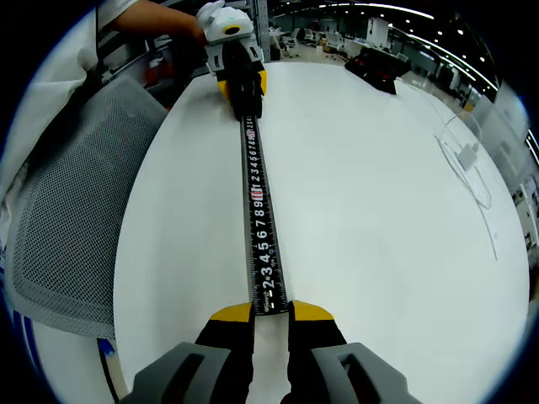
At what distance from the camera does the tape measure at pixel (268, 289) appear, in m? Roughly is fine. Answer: about 0.12 metres
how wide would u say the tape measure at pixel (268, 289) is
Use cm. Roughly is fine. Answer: about 2 centimetres
